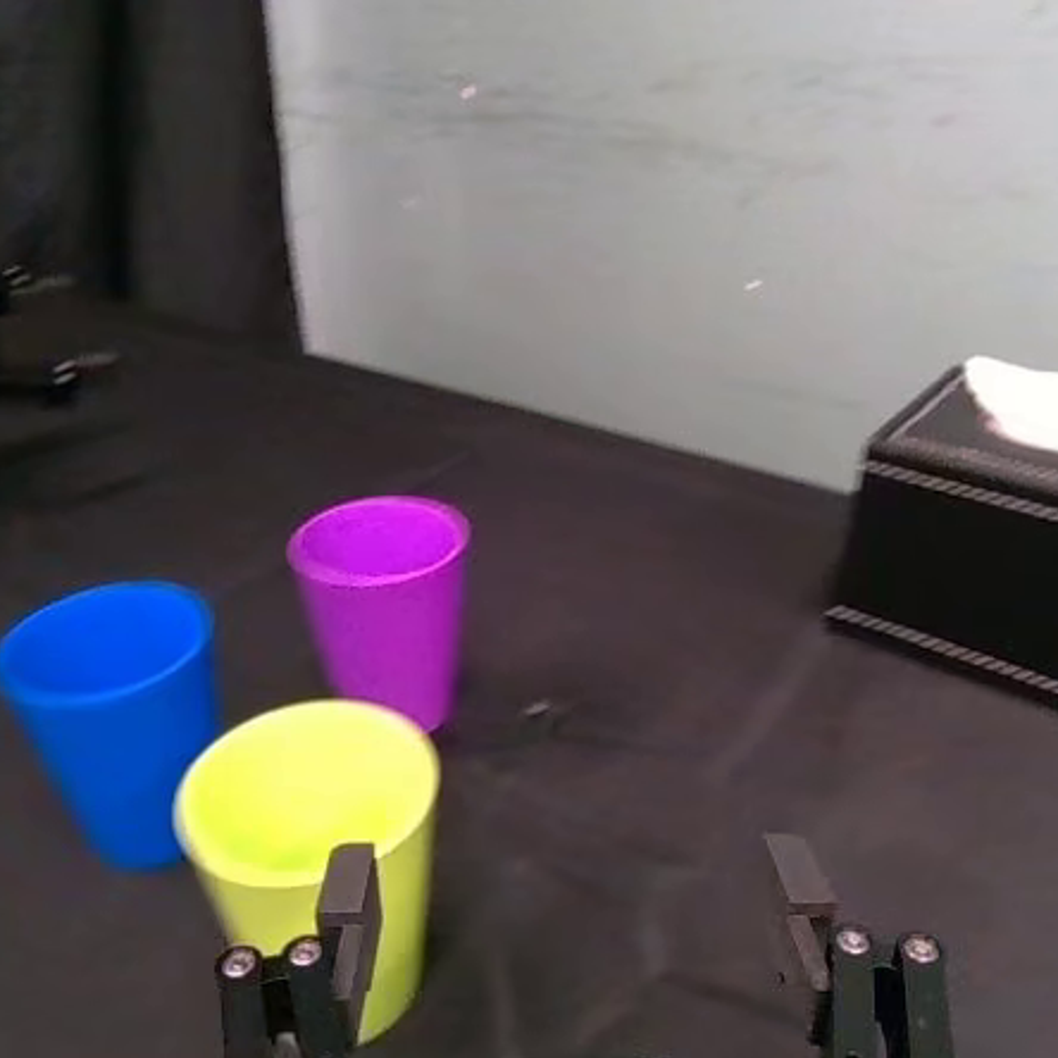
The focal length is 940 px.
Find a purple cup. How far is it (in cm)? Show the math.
Position in the image: (391, 632)
Edges: (303, 603), (460, 617)
Apparent span = √((460 − 303)² + (617 − 603)²) = 158 px
Actual span ≈ 5.7 cm
Depth = focal length × actual span / apparent span = 940 × 5.7 / 158 = 33.9 cm
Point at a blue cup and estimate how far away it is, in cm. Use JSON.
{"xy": [89, 649], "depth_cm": 32.0}
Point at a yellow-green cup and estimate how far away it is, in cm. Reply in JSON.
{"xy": [318, 775], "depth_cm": 27.9}
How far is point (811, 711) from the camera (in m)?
0.389
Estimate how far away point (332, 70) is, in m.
0.995
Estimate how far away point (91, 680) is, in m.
0.324
